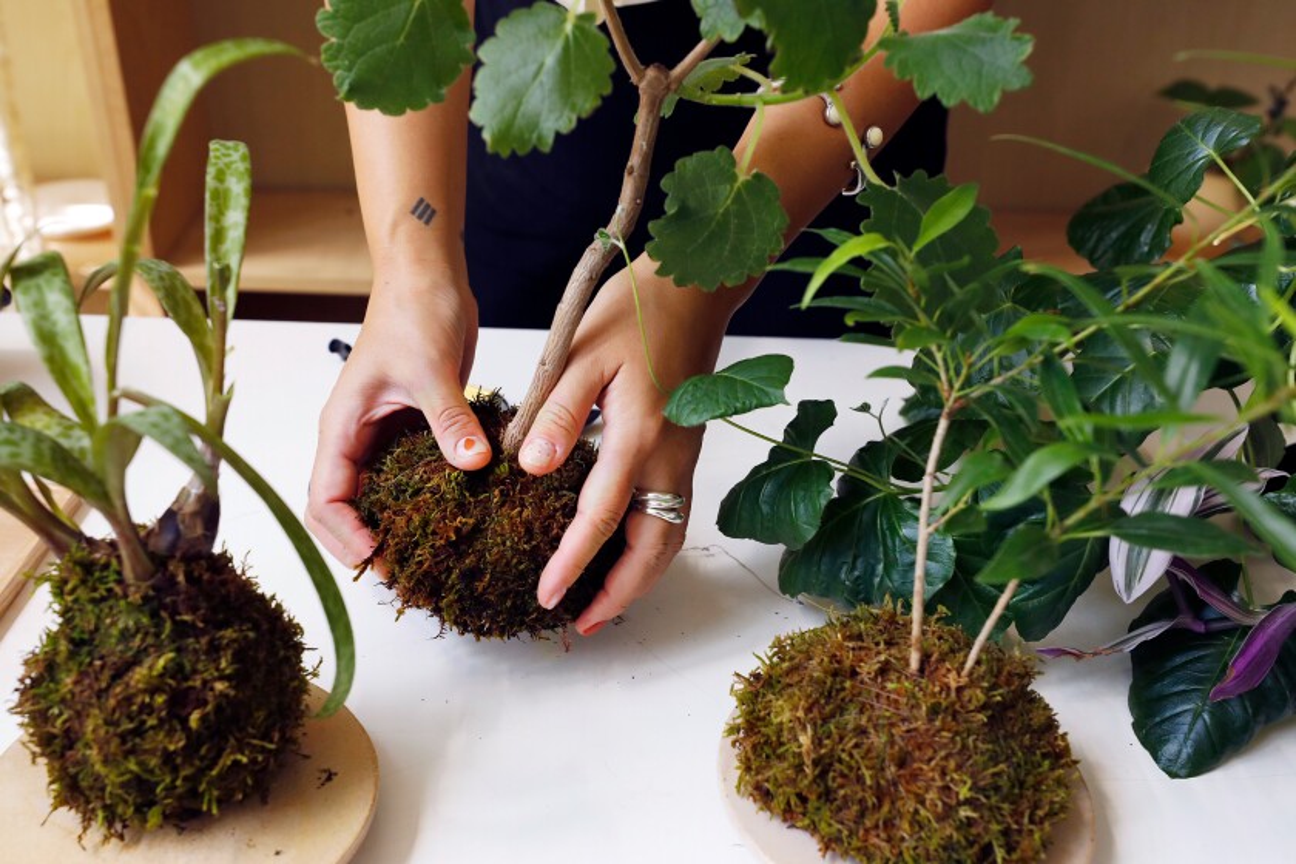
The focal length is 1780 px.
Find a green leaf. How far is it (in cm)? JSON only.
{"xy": [307, 559], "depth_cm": 67.4}
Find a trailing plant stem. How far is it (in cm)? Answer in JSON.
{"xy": [924, 545], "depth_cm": 71.7}
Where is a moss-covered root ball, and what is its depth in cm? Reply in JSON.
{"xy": [159, 690], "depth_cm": 68.6}
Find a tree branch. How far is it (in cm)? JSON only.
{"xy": [596, 258], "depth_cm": 80.4}
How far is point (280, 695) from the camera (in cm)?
72.6
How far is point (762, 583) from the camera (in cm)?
90.9
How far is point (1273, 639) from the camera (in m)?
0.777
